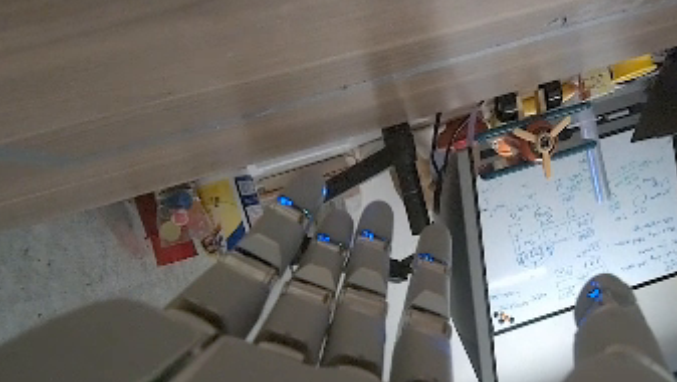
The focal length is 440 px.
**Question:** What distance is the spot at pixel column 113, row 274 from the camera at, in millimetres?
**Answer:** 901 millimetres

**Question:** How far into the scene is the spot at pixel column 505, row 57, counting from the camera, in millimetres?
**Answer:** 437 millimetres

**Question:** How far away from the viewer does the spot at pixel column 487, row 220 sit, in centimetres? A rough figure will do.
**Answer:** 212 centimetres

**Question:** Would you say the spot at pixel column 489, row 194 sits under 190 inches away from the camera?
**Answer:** yes

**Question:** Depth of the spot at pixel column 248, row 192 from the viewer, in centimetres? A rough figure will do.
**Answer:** 98 centimetres

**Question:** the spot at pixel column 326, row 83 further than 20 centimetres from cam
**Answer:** yes

